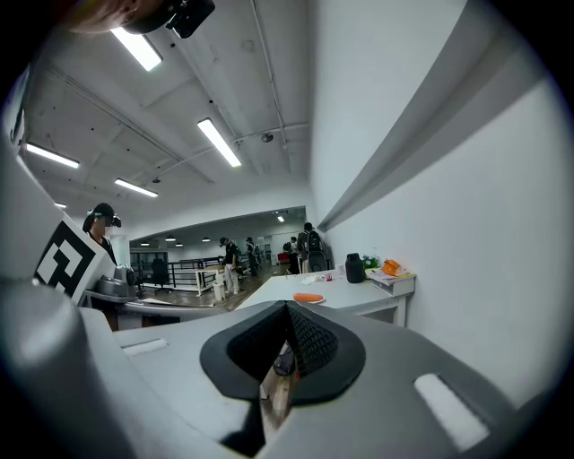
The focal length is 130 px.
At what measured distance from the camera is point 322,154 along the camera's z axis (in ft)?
5.093

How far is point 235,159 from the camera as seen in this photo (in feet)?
7.356

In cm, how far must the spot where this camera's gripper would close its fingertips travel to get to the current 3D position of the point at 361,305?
66.9

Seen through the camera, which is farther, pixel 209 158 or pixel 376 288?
pixel 209 158

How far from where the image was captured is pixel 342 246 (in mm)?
1826

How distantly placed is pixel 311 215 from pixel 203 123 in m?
2.819

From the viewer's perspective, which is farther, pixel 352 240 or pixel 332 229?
pixel 332 229

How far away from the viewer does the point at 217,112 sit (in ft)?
5.405

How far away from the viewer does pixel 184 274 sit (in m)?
3.983

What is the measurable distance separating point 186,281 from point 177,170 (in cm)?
363.9

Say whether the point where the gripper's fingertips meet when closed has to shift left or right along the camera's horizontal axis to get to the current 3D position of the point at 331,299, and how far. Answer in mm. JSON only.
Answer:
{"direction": "right", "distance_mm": 259}

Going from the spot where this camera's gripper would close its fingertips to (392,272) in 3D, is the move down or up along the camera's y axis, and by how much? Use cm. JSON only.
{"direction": "down", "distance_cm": 16.5}

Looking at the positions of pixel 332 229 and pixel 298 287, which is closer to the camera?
pixel 298 287

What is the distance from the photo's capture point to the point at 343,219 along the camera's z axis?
1.654 metres

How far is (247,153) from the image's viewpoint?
8.563ft

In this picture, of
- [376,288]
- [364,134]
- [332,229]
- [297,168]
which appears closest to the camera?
[364,134]

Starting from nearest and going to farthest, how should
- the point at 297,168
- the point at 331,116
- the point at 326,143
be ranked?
1. the point at 331,116
2. the point at 326,143
3. the point at 297,168

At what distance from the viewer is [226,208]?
11.801ft

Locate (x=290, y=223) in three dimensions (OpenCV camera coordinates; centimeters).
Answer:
(12.7, -29.4, 475.4)

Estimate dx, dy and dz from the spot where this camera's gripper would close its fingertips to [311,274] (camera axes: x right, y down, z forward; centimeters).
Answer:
(28.4, 41.9, 133.9)

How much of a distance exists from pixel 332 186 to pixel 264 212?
2341 mm

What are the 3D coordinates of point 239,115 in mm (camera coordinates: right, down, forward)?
(-727, -1828, 1672)

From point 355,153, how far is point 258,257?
177.98 inches

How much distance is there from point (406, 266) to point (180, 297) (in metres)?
4.488

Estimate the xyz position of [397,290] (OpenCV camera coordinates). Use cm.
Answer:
(55.5, 29.4, 53.5)

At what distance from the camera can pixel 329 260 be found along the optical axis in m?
2.572

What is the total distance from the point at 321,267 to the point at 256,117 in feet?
8.936
